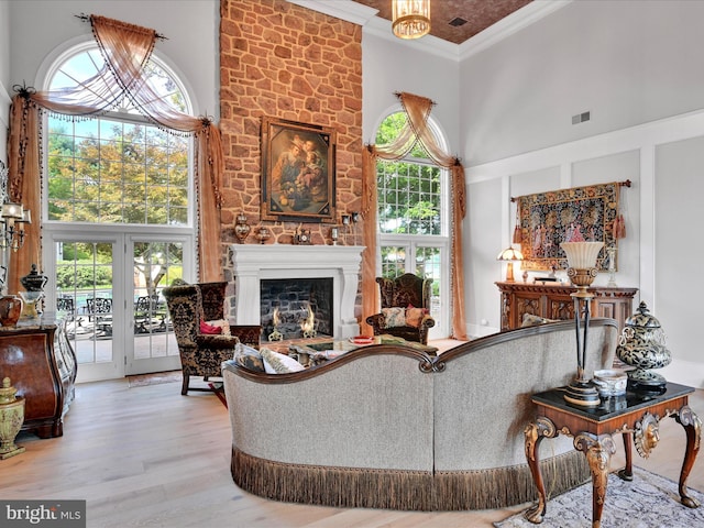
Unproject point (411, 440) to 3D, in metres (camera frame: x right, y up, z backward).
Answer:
(0.31, -0.92, -2.27)

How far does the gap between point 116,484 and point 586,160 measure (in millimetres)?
6259

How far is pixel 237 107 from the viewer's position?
5.77 meters

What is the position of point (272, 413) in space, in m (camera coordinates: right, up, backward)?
(-0.44, -0.82, -2.40)

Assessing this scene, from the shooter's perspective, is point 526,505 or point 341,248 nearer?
point 526,505

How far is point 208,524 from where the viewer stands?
2.22 m

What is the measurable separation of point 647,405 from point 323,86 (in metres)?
5.77

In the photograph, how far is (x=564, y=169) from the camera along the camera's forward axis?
6.14m

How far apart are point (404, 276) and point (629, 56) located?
3950mm

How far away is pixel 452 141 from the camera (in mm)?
7820

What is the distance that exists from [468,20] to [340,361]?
654 centimetres

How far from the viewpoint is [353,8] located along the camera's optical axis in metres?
6.44

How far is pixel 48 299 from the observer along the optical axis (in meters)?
4.83

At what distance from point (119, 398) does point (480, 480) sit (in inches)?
143

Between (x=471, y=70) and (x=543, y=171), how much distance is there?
245cm

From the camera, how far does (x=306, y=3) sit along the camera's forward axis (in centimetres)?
627

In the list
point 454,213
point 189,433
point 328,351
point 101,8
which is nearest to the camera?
point 189,433

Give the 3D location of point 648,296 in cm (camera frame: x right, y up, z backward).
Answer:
(353, -39, -518)

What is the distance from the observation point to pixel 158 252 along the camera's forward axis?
5434 millimetres

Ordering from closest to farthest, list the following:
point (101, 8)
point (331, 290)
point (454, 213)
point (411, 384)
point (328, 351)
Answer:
point (411, 384)
point (328, 351)
point (101, 8)
point (331, 290)
point (454, 213)

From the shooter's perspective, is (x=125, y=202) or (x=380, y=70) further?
(x=380, y=70)

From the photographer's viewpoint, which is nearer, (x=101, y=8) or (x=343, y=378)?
(x=343, y=378)

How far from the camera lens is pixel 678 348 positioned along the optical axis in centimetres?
499
